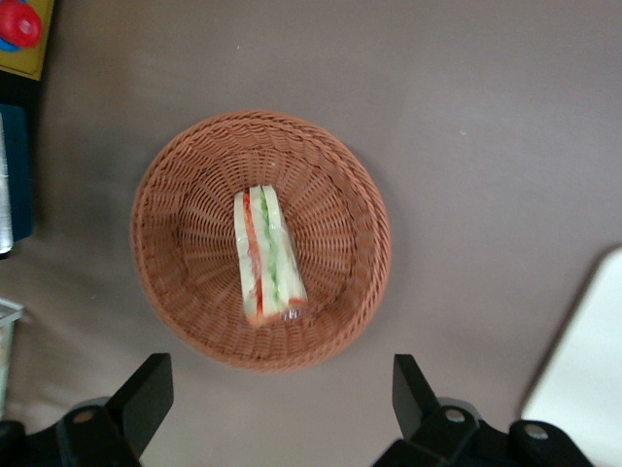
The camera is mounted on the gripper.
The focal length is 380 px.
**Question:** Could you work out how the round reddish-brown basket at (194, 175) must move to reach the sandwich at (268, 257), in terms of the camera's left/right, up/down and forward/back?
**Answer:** 9.6 centimeters right; 9.3 centimeters down; 7.1 centimeters back

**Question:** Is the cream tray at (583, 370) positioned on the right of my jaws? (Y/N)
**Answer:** Y

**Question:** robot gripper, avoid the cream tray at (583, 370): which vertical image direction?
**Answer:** Up

